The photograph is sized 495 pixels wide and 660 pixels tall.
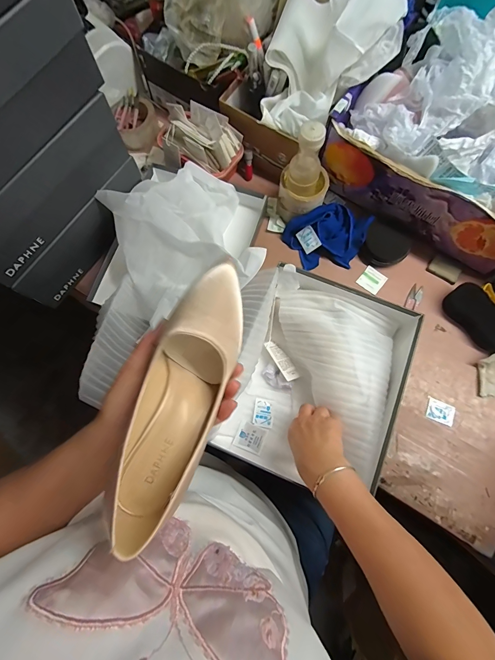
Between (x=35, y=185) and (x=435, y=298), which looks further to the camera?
(x=435, y=298)

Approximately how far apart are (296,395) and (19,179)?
51.7 centimetres

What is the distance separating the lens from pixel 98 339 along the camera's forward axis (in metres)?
0.474

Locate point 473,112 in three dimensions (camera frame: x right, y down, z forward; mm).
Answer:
(350, -337, 481)

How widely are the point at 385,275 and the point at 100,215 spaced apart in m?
0.543

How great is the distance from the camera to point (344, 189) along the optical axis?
62.0 centimetres

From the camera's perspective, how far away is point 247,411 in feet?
1.746

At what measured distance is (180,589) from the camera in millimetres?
245

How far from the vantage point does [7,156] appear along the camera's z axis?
1.240 feet

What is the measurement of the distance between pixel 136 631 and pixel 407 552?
0.259 m

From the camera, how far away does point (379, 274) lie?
0.605 meters

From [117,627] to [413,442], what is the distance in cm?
48.9

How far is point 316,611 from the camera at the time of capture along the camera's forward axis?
3.310 ft

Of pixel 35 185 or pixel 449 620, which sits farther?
pixel 35 185

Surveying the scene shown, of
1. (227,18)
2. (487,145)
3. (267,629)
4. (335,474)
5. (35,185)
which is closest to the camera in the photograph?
(267,629)

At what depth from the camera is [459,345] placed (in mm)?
566

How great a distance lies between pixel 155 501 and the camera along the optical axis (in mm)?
263

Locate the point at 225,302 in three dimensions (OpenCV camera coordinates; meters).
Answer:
(-0.019, -0.024, 0.271)

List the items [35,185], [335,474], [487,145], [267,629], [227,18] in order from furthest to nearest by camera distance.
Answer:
[227,18] → [487,145] → [35,185] → [335,474] → [267,629]

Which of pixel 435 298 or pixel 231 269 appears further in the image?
pixel 435 298

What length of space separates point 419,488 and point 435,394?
160mm

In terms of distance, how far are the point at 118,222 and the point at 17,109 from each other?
18.9cm

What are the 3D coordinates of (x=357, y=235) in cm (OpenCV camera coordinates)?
(20.9, -17.9, 58.9)
